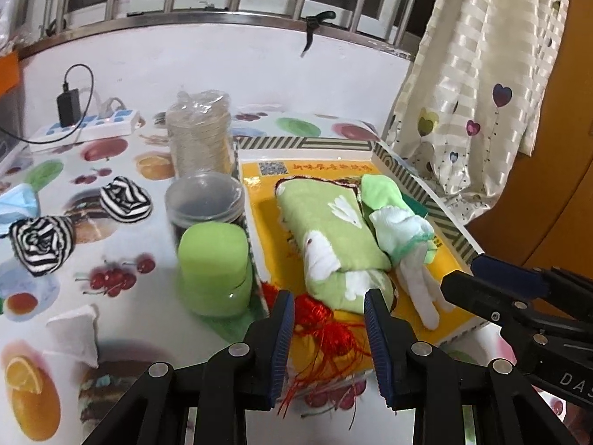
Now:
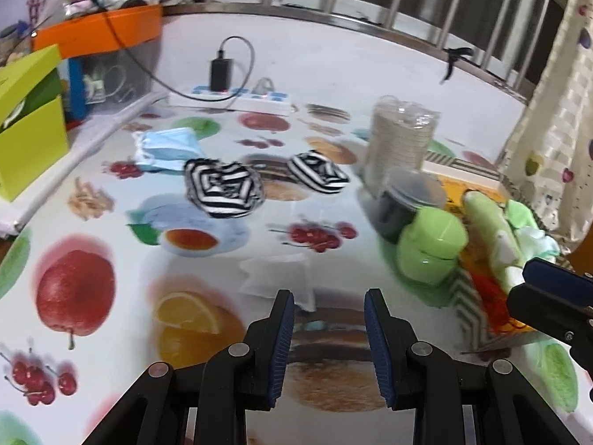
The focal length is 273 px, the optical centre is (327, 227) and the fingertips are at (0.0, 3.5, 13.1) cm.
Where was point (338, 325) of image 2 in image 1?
[124, 378]
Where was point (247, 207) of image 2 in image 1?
[57, 260]
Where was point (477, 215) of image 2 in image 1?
[288, 212]
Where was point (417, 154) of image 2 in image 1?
[215, 152]
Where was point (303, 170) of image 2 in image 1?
[107, 203]
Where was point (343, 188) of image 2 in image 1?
[146, 212]
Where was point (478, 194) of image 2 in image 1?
[297, 182]
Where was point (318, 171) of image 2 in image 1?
[121, 200]
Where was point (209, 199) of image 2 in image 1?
[31, 259]
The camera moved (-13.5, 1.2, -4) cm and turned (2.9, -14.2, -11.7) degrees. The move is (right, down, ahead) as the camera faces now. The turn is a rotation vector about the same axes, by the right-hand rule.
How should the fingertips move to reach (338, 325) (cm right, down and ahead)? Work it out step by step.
In image 1: (124, 378)
Lens distortion: too large to triangulate
Depth by eye ≈ 19.6 cm
Right of the camera ≈ 0.9 cm
Down from the camera ≈ 7.4 cm
From the fingertips = (right, down, depth) - fingertips = (0.9, 7.4, 19.6) - (0.0, 3.5, 13.1) = (0.9, 3.9, 6.5) cm
If I closed now, would that point be between the fingertips? no
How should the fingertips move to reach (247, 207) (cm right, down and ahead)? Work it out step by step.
In image 1: (57, 260)
Lens distortion: too large to triangulate
Depth by eye ≈ 26.0 cm
Right of the camera ≈ -7.9 cm
Down from the camera ≈ -1.9 cm
From the fingertips = (right, down, depth) - fingertips = (-7.9, -1.9, 26.0) - (0.0, 3.5, 13.1) = (-7.9, -5.4, 12.9) cm
If I closed now, would that point be between the fingertips? no
